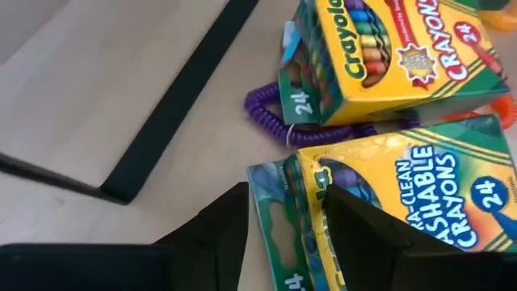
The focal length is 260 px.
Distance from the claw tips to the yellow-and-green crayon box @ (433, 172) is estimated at 0.071 metres.
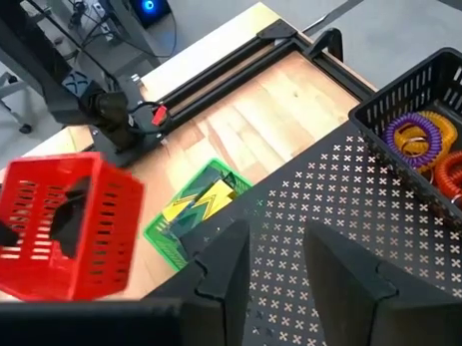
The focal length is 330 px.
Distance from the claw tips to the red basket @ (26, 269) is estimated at 0.292 metres.
